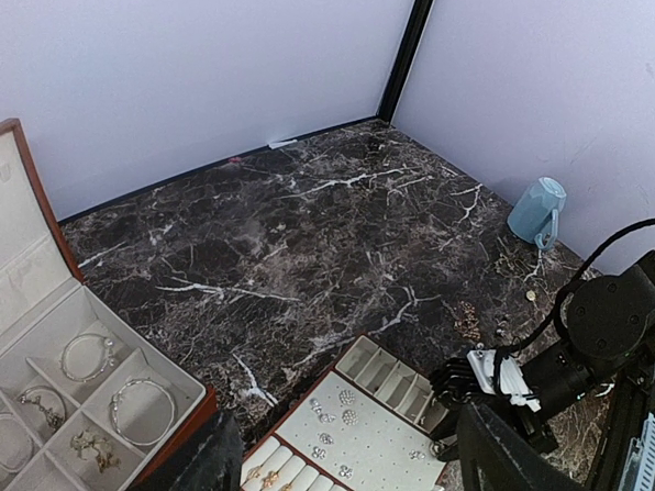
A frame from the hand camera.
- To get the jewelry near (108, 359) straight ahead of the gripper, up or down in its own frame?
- You'd move down.
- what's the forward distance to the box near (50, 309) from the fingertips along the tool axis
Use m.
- About 0.156 meters along the axis.
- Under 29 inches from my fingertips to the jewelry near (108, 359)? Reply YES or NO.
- YES
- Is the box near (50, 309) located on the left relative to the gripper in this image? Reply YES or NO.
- YES
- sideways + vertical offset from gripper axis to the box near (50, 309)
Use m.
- It's 0.277 meters to the left and 0.093 meters down in the gripper's frame.
